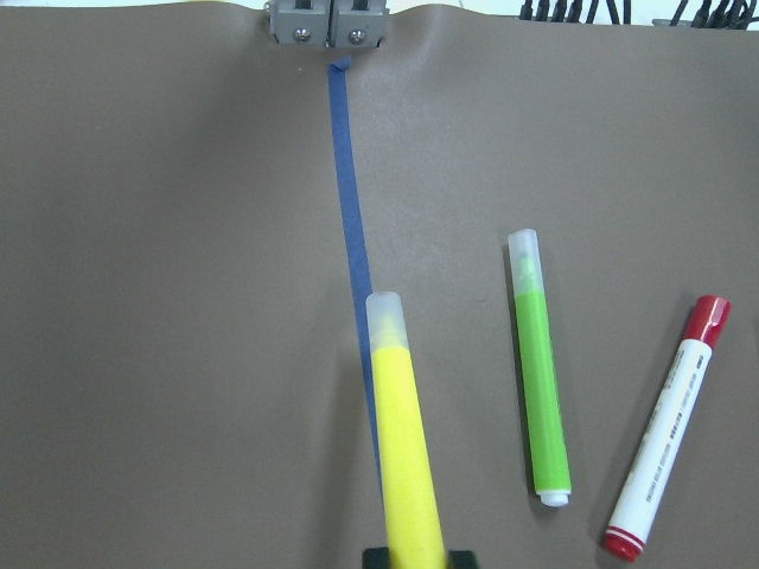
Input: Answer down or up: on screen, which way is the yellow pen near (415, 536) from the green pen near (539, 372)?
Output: Down.
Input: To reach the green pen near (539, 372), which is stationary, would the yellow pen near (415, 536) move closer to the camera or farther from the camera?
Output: Farther.
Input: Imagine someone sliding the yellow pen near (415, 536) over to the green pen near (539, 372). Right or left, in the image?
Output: Right.
